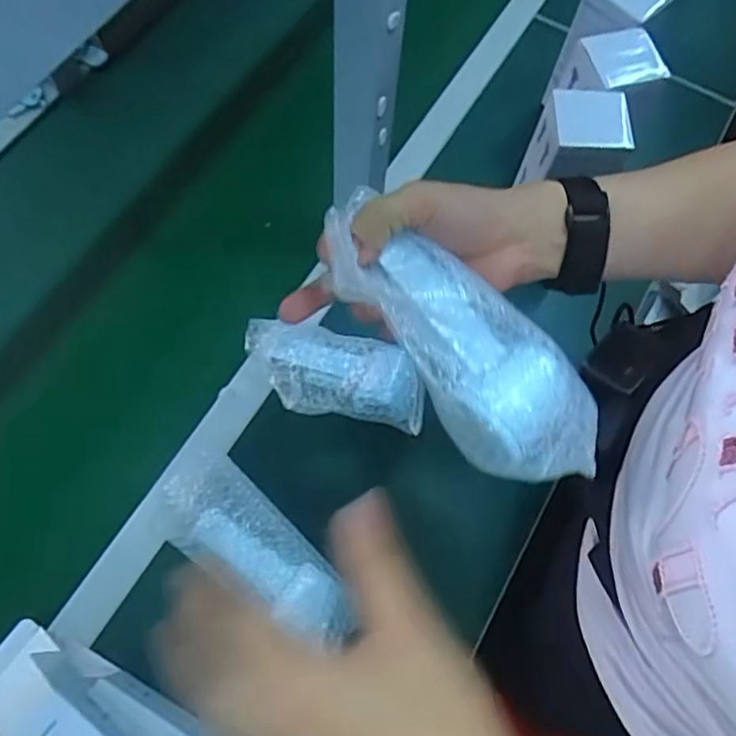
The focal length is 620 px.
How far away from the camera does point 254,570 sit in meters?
0.520

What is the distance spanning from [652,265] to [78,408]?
3.029ft

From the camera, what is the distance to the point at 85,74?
0.703 m

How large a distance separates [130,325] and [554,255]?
835 millimetres

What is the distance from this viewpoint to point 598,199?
1.199ft

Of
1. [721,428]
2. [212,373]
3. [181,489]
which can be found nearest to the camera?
[721,428]

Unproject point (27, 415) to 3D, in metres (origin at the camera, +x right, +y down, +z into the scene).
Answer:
(-0.539, 0.076, 0.977)

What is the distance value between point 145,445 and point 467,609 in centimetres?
64.8

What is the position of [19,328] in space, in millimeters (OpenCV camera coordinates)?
(-495, -57, 877)

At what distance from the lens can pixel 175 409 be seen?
3.692 feet

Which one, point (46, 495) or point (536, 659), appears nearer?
point (536, 659)

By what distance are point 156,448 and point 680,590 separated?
1030 mm

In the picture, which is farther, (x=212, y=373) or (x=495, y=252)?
(x=212, y=373)

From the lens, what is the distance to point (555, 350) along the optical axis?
0.338 meters

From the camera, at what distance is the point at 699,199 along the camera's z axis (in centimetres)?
36.8

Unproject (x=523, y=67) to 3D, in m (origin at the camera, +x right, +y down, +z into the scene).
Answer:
(0.217, -0.419, 0.861)

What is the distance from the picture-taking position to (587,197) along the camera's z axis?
36.7 centimetres

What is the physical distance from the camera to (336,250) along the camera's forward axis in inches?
12.47

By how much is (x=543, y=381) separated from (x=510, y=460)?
0.152 feet

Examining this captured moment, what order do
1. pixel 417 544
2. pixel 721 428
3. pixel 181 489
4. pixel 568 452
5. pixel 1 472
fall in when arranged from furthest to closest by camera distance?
1. pixel 1 472
2. pixel 417 544
3. pixel 181 489
4. pixel 568 452
5. pixel 721 428

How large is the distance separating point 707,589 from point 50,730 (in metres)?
0.404

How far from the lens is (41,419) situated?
0.993 meters

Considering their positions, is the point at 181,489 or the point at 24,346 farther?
the point at 24,346
